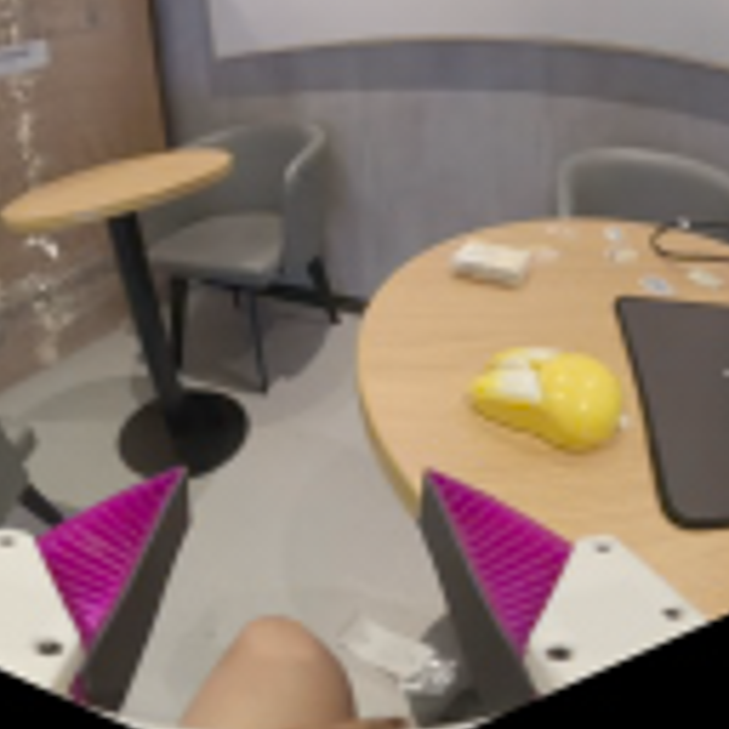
Prompt: What's the range from the camera to the surface at (236,207)?
Response: about 1.77 m

Prompt: Which of these two is further from the camera: the surface at (475,25), the surface at (338,213)?
Response: the surface at (338,213)

Prompt: depth from camera for the surface at (168,128)
Response: about 1.86 m

